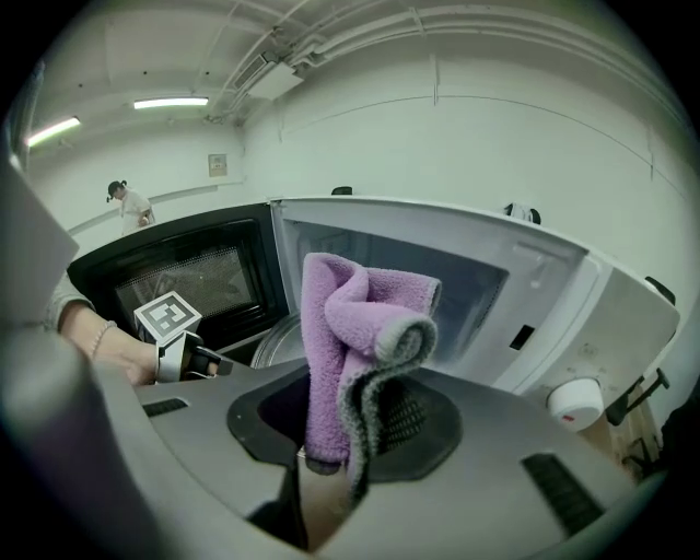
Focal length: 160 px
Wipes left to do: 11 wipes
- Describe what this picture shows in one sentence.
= A gripper holds a folded purple and grey cloth in front of an open microwave, with a hand at the left and a person in the background of a white-walled room.
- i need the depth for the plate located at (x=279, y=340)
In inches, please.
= 9.9
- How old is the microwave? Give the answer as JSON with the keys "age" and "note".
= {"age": null, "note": "The microwave's age can't be told from the photo."}
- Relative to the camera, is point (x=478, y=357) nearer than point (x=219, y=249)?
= yes
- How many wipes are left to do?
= There are 11 wipes left to do.
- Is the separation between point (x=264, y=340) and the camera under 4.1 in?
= no
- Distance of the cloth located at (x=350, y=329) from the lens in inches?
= 2.7
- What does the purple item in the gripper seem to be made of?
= It seems to be made of a soft, fluffy fabric, like microfibre or terry.
